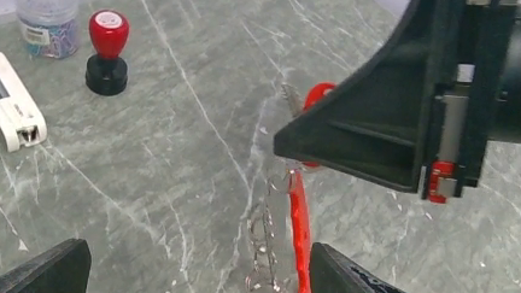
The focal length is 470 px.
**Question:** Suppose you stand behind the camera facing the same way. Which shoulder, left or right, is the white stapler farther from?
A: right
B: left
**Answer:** A

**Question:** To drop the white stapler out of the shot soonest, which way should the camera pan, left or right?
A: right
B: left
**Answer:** A

